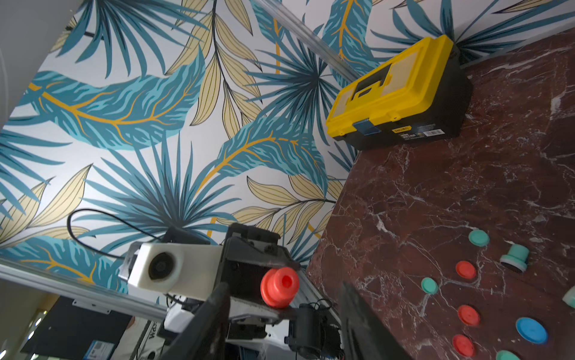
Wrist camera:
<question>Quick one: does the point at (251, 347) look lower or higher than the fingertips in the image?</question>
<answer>lower</answer>
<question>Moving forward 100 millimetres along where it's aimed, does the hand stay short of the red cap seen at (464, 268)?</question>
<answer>yep</answer>
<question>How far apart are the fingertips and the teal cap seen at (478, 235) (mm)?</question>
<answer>443</answer>
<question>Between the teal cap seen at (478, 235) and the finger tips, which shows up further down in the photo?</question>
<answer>the finger tips</answer>
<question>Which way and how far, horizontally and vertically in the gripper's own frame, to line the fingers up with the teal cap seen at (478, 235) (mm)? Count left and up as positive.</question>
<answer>(-349, -161)</answer>
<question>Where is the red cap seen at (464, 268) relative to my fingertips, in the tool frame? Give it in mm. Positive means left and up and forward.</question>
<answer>(-324, -209, 195)</answer>
